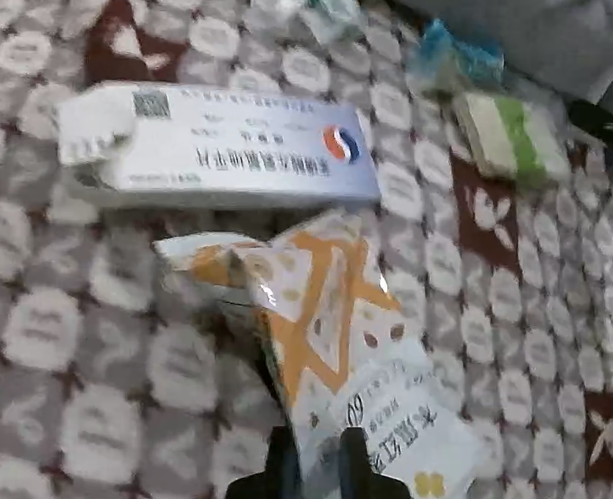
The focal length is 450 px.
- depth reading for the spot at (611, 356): 244 mm.
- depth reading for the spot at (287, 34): 226 mm.
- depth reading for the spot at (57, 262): 135 mm.
